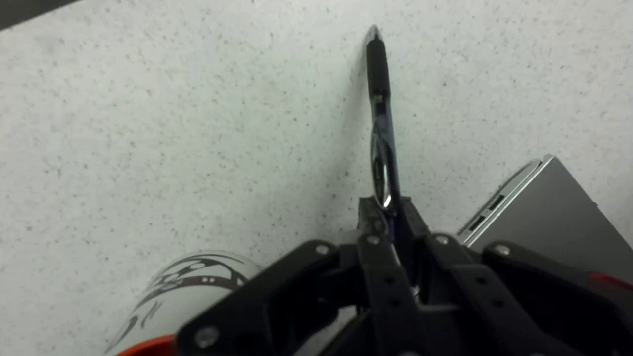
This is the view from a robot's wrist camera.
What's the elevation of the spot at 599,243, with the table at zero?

2.0 centimetres

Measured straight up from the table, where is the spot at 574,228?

2.0 centimetres

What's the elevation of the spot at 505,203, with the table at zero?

1.8 centimetres

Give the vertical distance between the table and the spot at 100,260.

0.0 centimetres

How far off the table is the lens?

22.4 centimetres

